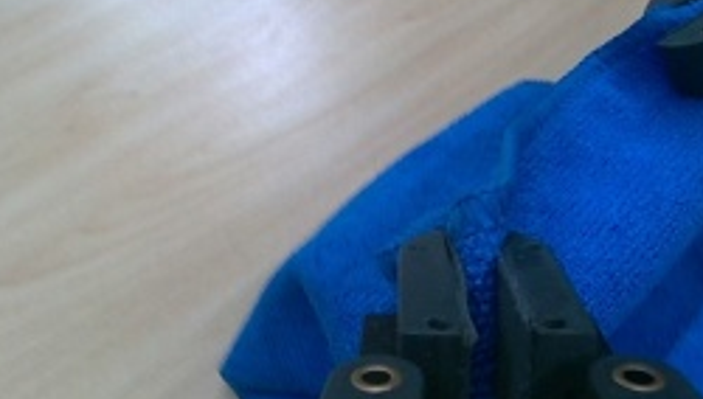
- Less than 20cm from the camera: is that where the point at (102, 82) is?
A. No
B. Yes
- A
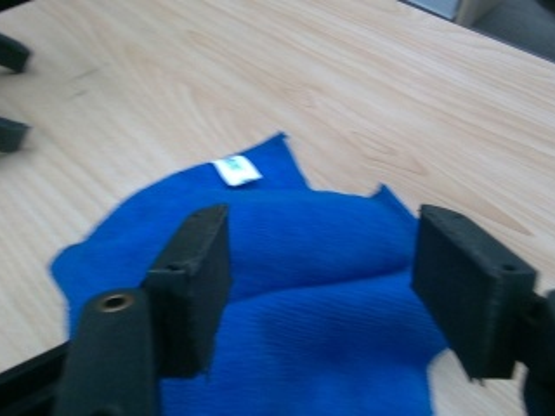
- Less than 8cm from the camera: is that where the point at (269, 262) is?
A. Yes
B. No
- B
